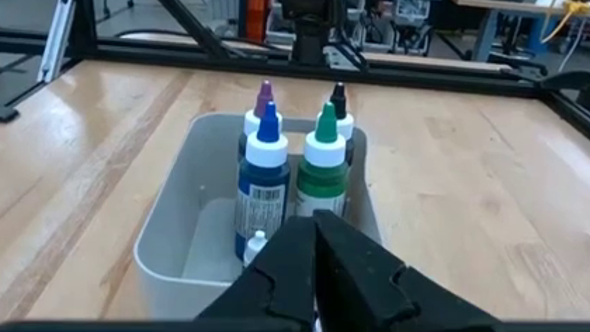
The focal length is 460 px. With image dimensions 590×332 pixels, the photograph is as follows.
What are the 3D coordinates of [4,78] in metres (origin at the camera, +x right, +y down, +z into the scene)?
(-1.860, -0.561, 2.775)

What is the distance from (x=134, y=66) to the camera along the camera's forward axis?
27.25 inches

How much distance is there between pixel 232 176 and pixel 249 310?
13.83 inches

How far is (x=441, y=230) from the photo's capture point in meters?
0.398

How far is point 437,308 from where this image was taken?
0.206 ft

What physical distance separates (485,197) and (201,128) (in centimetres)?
27.9

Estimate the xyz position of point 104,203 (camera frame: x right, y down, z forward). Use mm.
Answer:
(-165, 32, 385)

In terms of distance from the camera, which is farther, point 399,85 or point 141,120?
point 399,85

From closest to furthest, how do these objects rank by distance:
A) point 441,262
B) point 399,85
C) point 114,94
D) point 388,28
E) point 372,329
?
point 372,329, point 441,262, point 114,94, point 399,85, point 388,28

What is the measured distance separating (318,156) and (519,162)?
318 mm

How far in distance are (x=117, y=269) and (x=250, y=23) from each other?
239.2cm

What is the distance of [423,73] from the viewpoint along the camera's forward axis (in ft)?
2.407

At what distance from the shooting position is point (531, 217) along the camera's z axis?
0.429 meters

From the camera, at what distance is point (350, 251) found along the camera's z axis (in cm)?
8.3

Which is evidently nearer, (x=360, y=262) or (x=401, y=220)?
(x=360, y=262)

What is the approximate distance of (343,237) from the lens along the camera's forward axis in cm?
9.0

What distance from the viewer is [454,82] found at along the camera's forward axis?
0.714 m

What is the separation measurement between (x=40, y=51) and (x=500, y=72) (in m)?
0.757

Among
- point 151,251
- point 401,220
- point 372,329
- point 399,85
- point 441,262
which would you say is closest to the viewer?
point 372,329

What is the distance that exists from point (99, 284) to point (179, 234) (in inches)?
2.48

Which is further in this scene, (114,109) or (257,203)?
(114,109)

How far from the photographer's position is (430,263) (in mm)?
358

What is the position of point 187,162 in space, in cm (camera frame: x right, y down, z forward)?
(-8.3, -0.3, 34.7)
